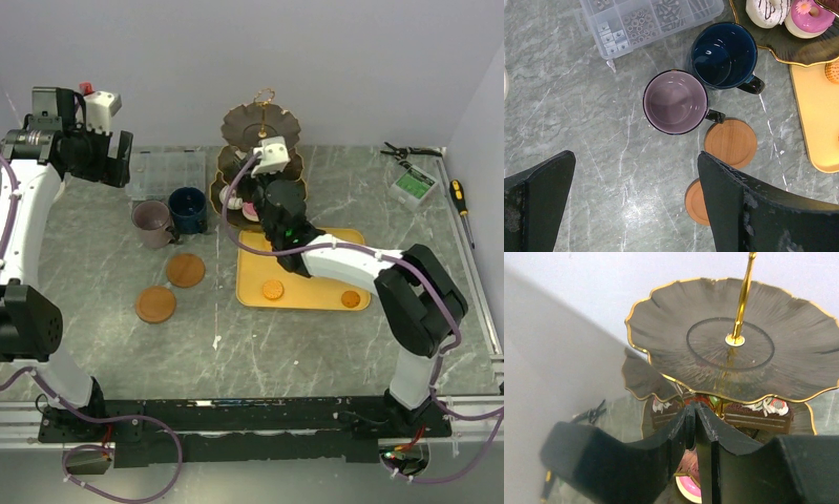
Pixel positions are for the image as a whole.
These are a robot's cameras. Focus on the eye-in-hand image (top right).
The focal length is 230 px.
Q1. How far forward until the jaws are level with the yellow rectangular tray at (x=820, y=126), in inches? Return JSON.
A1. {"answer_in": 6.7}

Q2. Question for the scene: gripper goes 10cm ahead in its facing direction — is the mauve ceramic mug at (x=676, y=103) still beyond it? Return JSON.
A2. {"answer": true}

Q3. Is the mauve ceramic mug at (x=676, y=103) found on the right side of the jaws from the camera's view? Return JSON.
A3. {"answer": true}

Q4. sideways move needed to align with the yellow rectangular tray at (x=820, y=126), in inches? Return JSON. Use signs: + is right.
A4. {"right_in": 12.3}

